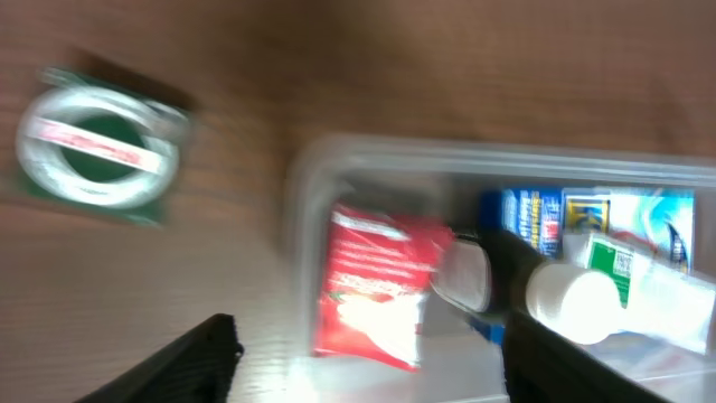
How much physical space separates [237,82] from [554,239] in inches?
8.63

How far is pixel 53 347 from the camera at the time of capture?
19.8cm

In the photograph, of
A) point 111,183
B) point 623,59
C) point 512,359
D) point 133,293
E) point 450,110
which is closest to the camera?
point 512,359

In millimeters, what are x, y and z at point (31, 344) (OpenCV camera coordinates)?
(-178, 77, 195)

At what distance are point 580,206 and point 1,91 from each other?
0.339 m

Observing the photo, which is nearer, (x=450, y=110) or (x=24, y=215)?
(x=24, y=215)

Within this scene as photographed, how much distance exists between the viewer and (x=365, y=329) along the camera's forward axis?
0.202 metres

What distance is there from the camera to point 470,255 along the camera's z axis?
7.69 inches

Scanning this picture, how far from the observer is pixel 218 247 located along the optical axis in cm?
21.7

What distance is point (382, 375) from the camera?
24.7 centimetres

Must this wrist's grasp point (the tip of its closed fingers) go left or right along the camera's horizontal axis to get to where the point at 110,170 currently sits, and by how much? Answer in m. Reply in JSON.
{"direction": "left", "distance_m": 0.121}

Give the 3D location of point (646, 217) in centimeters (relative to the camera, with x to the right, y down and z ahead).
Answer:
(20.1, 1.1, 25.4)

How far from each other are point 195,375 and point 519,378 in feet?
0.237

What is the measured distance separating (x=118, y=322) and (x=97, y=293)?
20mm

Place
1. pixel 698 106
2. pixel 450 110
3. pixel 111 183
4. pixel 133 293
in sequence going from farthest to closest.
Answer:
pixel 698 106
pixel 450 110
pixel 133 293
pixel 111 183

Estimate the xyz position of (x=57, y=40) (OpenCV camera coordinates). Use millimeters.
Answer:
(-162, -86, 192)

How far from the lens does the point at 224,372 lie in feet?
0.291

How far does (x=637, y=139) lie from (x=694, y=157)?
0.212ft

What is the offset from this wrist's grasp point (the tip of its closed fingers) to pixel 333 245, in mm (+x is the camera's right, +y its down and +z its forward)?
(-13, -10, 101)

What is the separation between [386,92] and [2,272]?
0.782 feet

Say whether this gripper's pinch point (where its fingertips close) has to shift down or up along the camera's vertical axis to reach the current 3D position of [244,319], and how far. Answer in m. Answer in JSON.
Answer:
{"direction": "down", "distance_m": 0.038}

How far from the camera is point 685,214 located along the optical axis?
0.883 ft

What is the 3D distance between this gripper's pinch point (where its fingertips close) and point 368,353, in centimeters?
12.2

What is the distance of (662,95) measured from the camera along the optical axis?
0.297m

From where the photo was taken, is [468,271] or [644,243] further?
[644,243]

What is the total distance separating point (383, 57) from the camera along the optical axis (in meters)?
0.237

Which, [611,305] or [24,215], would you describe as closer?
[611,305]
